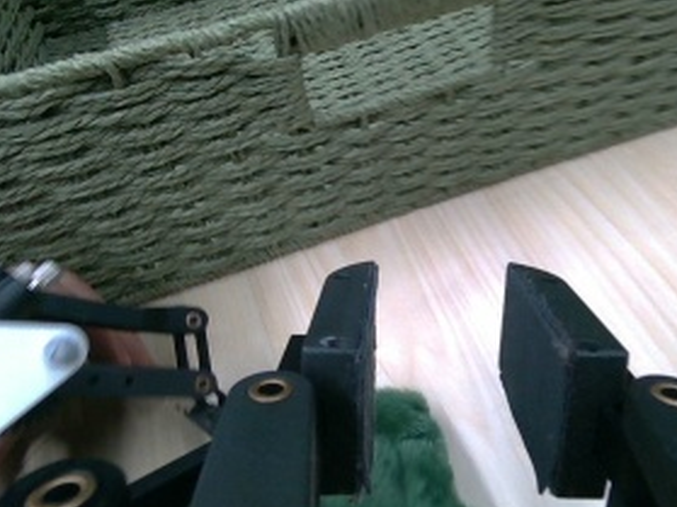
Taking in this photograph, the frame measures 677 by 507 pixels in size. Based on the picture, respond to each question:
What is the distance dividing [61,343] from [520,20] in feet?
0.65

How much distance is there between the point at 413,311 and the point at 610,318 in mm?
89

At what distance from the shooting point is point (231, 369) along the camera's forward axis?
240 millimetres

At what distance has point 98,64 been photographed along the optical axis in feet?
0.59

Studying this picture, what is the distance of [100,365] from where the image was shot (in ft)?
0.57

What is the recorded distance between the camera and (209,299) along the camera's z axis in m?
0.26

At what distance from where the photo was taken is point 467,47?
0.35 meters

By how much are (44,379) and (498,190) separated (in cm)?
23.1

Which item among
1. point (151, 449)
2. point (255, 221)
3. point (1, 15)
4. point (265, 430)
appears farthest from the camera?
point (1, 15)

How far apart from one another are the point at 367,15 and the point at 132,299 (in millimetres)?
167

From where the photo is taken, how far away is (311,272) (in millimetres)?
265

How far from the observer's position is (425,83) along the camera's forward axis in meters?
0.23

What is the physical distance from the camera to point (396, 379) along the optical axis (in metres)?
0.23

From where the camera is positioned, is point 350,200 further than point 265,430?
Yes

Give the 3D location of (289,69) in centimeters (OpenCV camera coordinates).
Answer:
(-1.7, -6.8, 19.8)

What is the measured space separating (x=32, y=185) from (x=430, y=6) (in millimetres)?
160

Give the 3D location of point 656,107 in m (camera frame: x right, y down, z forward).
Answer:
(0.174, -0.080, 0.274)

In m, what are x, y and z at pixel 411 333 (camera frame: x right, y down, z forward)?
(0.033, 0.036, 0.237)

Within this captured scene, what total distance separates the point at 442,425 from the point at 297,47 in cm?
15.6

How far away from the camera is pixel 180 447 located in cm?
22.2

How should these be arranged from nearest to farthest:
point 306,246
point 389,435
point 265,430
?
point 265,430 → point 389,435 → point 306,246

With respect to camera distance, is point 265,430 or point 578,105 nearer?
point 265,430

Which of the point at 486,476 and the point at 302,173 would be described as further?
the point at 302,173
